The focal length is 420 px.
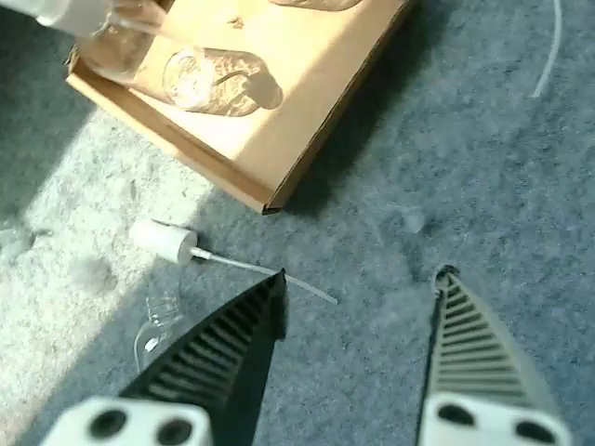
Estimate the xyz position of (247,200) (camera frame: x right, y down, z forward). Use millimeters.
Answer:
(-27, -13, 234)

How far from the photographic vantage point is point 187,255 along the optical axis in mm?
285

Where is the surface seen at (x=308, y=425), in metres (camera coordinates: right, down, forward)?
(0.008, 0.135, 0.281)

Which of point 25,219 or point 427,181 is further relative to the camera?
point 25,219

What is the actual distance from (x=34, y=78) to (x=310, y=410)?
30.6cm

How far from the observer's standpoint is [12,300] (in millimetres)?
325

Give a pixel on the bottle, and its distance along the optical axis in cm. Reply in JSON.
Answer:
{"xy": [157, 326], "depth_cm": 29.9}

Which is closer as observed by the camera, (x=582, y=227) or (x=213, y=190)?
(x=582, y=227)

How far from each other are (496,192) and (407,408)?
14.4 cm

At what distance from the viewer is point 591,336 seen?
9.52 inches

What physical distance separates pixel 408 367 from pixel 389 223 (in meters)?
0.09

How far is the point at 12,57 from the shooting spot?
1.011 ft

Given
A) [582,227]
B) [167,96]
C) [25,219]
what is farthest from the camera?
[25,219]

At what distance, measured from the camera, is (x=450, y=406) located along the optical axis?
0.244 ft

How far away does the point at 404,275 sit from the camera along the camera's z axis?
0.853 feet

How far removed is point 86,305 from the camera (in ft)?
1.02

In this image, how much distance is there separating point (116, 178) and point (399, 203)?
19.5 cm

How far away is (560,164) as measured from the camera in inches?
9.37
